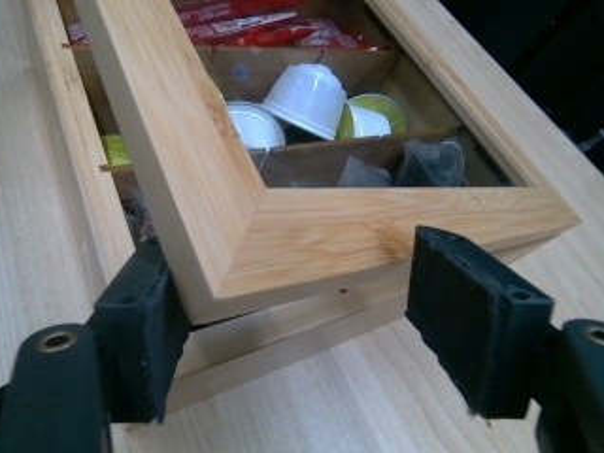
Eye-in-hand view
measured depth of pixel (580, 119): 1.980 meters
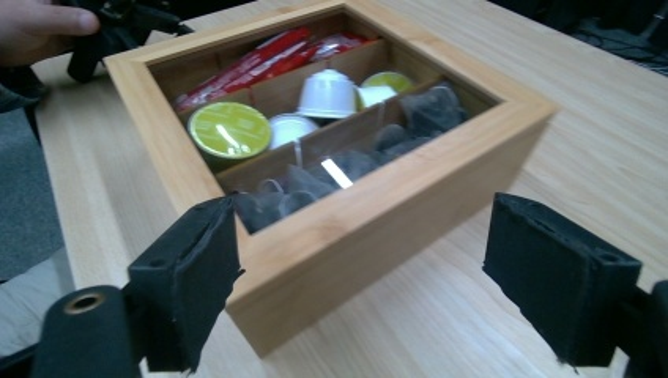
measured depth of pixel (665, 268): 0.240 meters
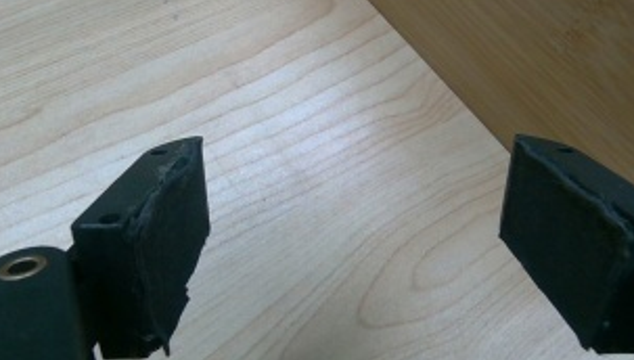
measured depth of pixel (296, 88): 0.181 meters
